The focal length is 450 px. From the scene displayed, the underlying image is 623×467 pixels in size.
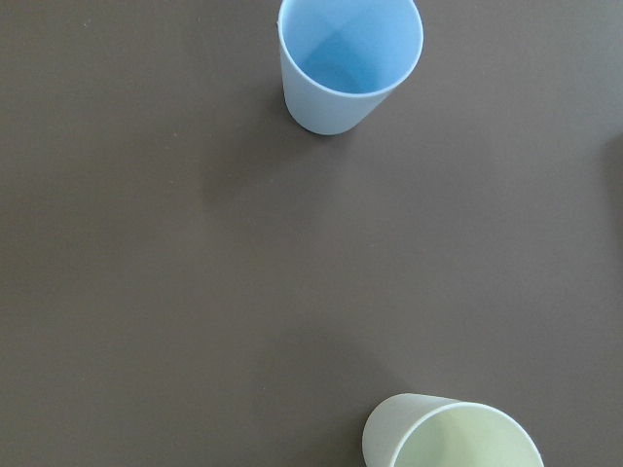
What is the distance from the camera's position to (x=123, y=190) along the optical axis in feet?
0.958

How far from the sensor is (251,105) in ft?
1.039

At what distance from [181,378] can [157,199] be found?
114 millimetres

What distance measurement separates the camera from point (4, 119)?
0.288 m

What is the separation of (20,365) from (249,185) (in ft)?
0.573

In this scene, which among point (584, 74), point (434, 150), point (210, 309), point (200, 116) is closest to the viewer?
point (210, 309)

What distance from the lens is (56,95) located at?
29.6 centimetres

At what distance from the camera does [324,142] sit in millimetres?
320

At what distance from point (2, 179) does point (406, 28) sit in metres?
0.260

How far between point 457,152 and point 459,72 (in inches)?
2.58

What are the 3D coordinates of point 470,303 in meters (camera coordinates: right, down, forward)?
(0.111, 0.047, 0.316)

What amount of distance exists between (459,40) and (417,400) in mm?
271

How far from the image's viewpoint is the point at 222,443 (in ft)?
0.900

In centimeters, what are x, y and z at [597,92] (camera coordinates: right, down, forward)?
(23.2, -11.6, 36.6)

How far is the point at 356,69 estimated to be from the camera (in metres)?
0.300

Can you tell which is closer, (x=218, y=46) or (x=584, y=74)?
(x=218, y=46)

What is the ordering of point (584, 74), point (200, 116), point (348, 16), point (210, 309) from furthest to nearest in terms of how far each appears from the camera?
point (584, 74) → point (200, 116) → point (210, 309) → point (348, 16)

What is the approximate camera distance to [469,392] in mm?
304

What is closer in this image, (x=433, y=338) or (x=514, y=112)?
(x=433, y=338)

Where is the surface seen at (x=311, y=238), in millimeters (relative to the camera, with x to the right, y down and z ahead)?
(-1, 2, 306)

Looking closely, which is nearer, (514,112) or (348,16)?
(348,16)

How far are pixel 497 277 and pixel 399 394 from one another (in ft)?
0.357

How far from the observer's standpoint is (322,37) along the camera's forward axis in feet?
0.916
